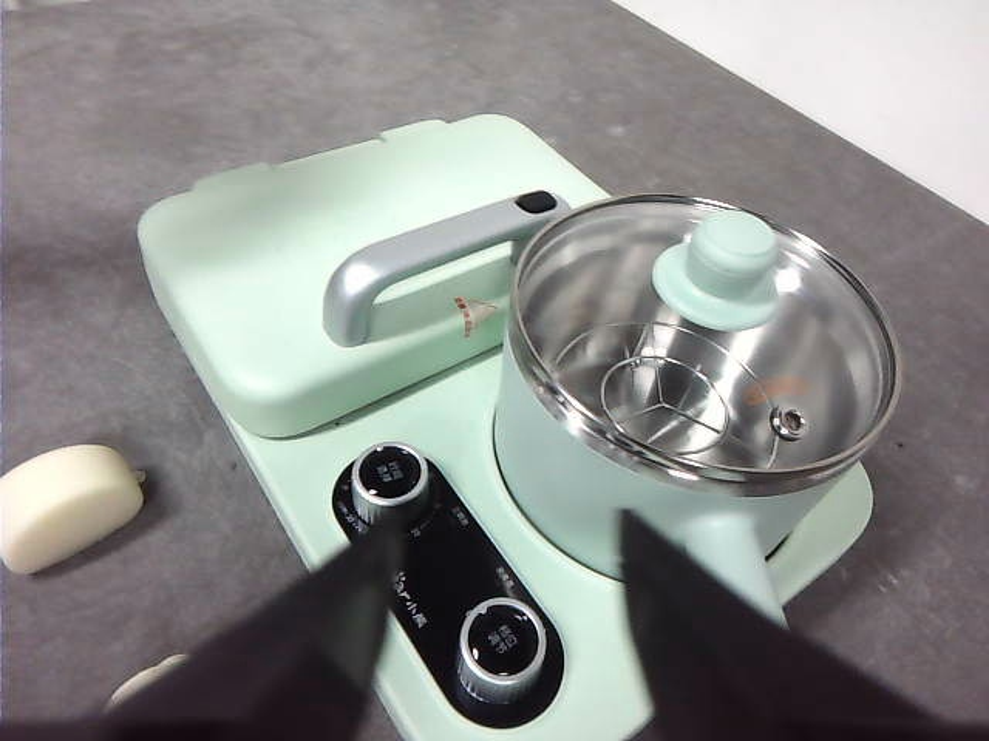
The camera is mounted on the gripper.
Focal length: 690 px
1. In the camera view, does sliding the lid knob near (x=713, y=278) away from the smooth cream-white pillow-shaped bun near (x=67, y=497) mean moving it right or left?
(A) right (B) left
A
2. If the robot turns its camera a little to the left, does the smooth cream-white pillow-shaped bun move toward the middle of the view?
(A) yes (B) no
A
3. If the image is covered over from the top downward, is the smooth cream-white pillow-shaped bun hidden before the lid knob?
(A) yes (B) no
B
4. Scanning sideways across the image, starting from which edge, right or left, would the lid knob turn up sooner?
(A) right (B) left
A
